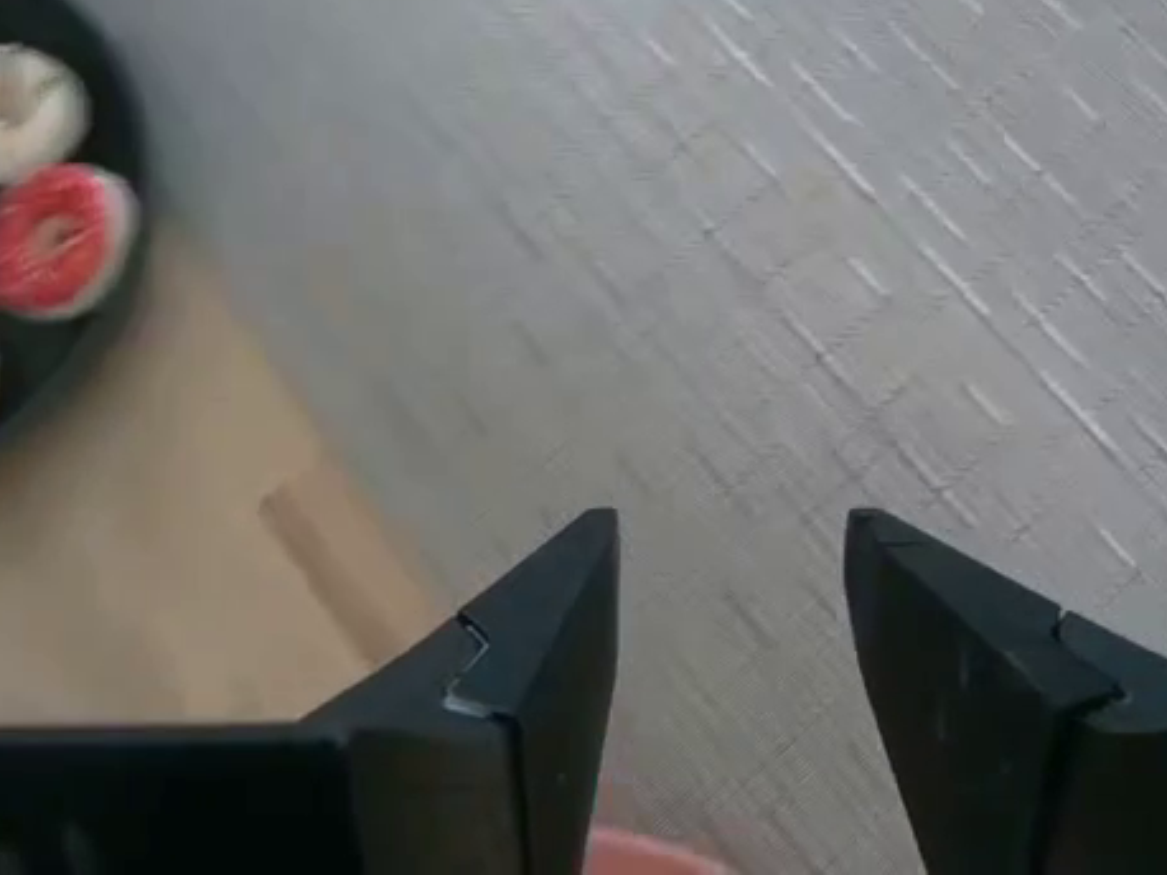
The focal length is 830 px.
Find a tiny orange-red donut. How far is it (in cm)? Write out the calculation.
Pixel: (49, 235)
Edge pixels: (47, 169), (47, 309)
Size in the image = 309 − 169 = 140 px
Physical size ≈ 4.8 cm
Distance = focal length × physical size ÷ size in the image = 830 × 4.8 ÷ 140 = 28.5 cm
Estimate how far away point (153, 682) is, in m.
0.254
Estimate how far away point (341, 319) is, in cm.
27.9
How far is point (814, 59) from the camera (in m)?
0.294
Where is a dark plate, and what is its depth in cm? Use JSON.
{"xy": [49, 354], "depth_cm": 27.4}
